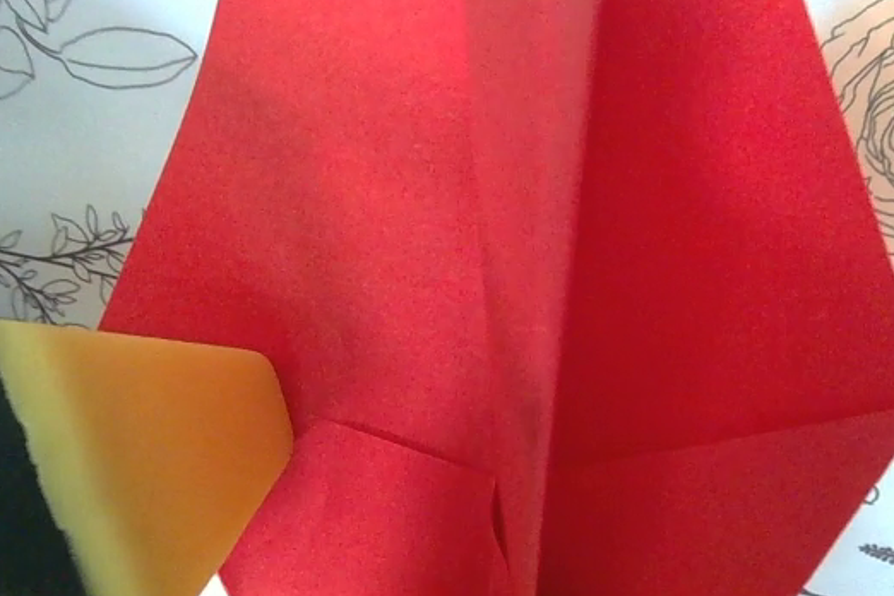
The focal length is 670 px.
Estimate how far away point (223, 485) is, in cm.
7.8
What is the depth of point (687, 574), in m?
0.092
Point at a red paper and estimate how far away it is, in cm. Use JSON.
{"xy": [535, 223], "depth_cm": 8.8}
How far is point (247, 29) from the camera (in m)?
0.091
